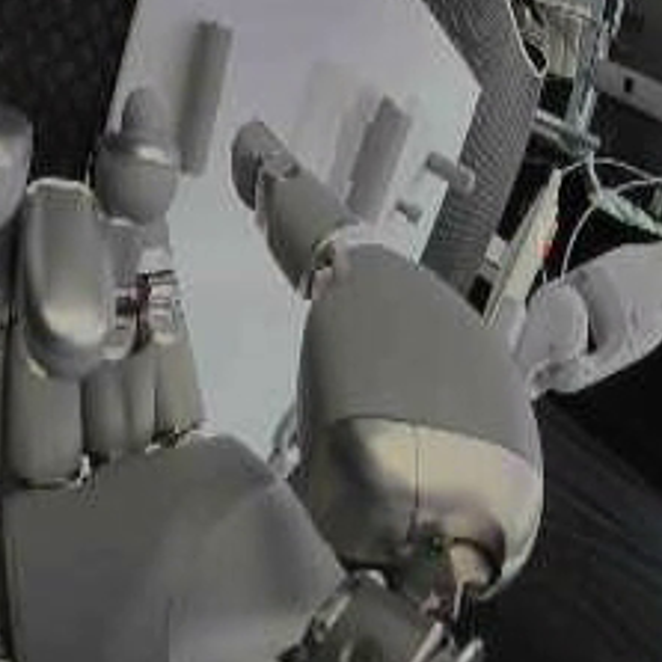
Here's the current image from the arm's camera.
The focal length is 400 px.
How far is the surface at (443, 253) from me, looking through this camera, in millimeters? 527 mm
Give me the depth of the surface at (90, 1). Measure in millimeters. 96 mm
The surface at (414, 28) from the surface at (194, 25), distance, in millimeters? 179 mm
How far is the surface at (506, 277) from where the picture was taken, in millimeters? 1296 mm
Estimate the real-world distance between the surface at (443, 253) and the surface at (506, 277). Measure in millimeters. 883 mm
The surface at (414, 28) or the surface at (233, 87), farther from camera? the surface at (414, 28)
